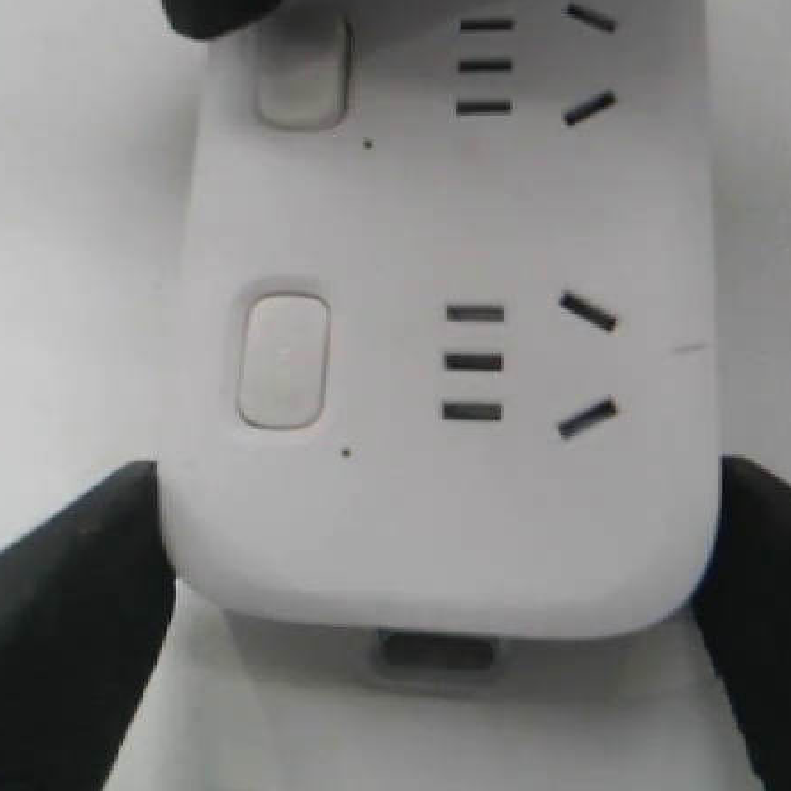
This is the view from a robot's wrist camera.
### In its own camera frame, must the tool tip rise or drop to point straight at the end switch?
Up.

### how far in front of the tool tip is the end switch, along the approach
Approx. 0.006 m.

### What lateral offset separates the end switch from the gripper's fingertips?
0.021 m to the left.

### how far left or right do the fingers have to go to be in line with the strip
0.001 m to the right.

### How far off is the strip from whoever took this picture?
Approx. 0.108 m.

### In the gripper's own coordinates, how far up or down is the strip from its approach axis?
0.017 m up.

